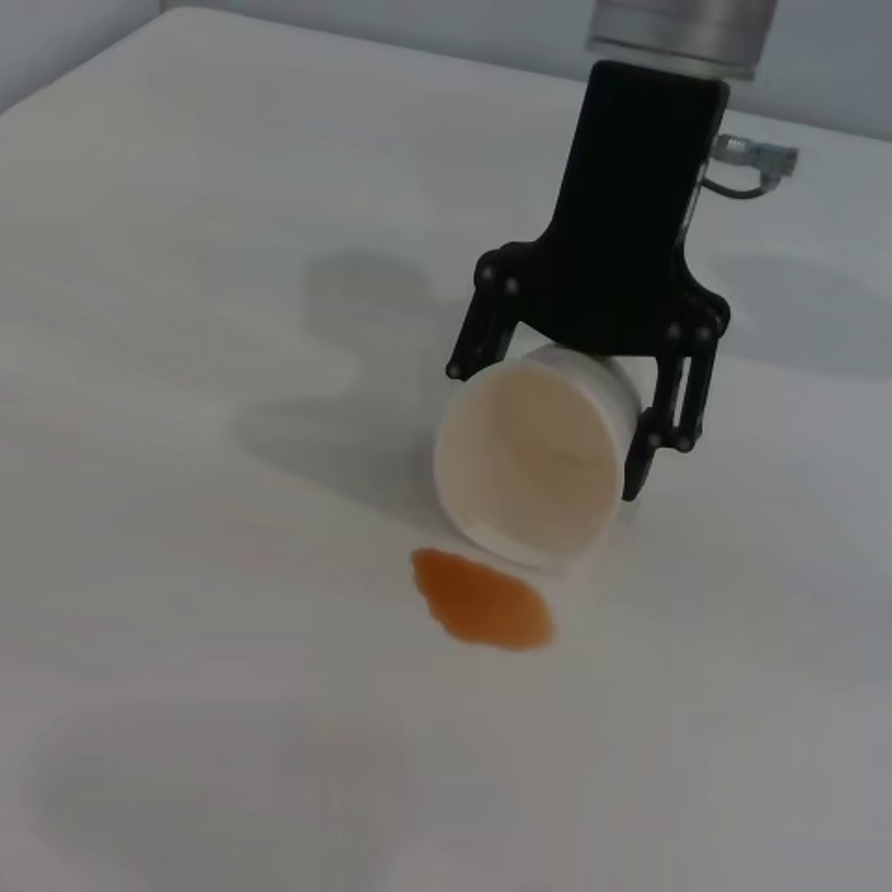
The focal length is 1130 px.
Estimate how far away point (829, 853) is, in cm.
32.6
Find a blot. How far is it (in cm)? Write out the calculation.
Pixel: (485, 604)
Endpoints: (417, 582), (553, 633)
Size in the image = √((553 - 417)² + (633 - 582)²) = 145 px
Real size ≈ 4.9 cm
Distance = focal length · real size / size in the image = 1130 · 4.9 / 145 = 38.2 cm
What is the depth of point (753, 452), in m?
0.487
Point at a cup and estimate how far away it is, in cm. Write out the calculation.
Pixel: (534, 435)
Endpoints: (505, 556), (561, 348)
Size in the image = √((561 - 505)² + (556 - 348)²) = 215 px
Real size ≈ 7.8 cm
Distance = focal length · real size / size in the image = 1130 · 7.8 / 215 = 41.0 cm
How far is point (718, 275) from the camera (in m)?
0.622
